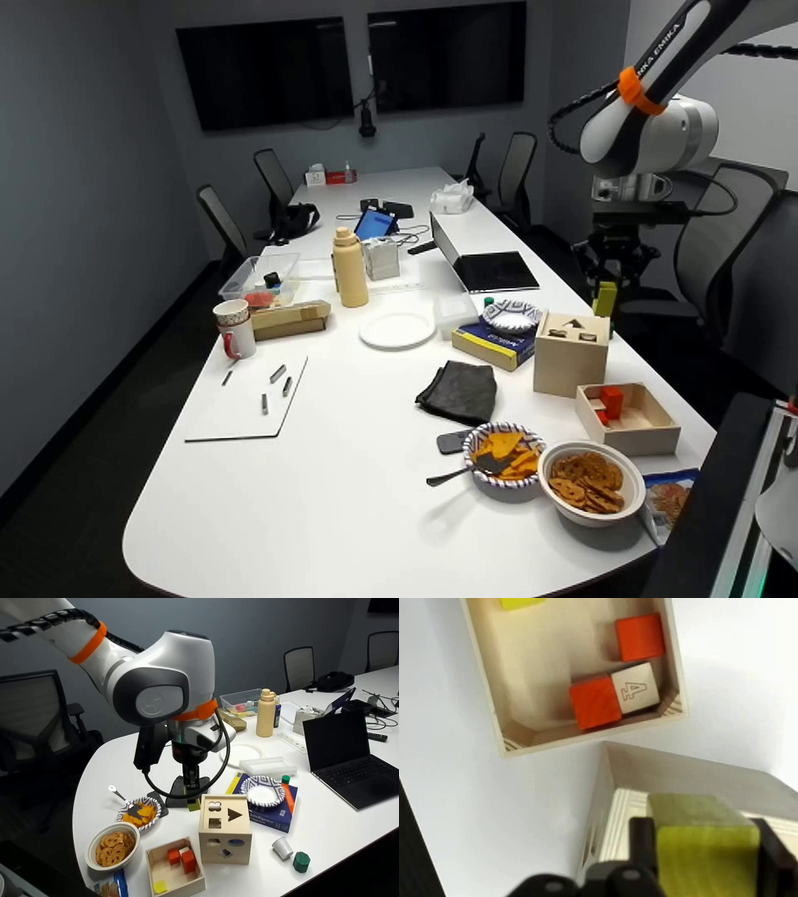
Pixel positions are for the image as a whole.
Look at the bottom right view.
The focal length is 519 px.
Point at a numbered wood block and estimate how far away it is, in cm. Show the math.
Location: (635, 688)
Opposite edges: (630, 667), (642, 709)
Apparent size = √((642 − 630)² + (709 − 667)²) = 44 px
True size ≈ 3.1 cm
Depth = focal length × true size / apparent size = 519 × 3.1 / 44 = 36.6 cm
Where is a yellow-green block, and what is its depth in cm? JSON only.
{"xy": [706, 883], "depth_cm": 14.7}
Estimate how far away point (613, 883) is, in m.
0.123
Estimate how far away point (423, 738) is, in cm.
41.2
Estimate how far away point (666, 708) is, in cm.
35.0
